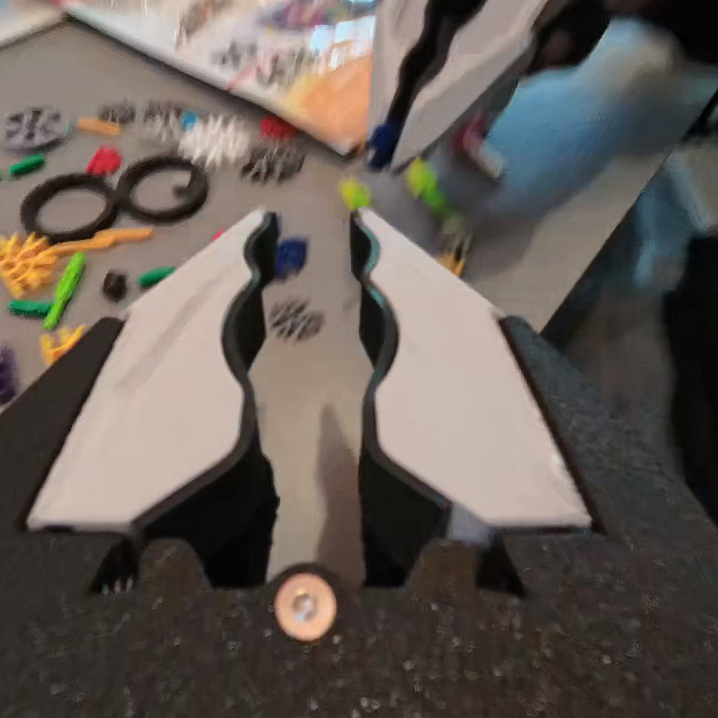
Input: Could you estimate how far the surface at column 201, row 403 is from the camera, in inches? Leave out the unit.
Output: 3.1
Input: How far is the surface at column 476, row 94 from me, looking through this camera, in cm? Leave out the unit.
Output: 17.4
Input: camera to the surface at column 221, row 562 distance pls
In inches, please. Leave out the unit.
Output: 7.0
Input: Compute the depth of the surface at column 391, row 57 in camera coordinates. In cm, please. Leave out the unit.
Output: 17.9
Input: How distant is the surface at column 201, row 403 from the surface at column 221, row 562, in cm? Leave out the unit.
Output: 11.6
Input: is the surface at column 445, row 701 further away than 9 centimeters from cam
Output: nope
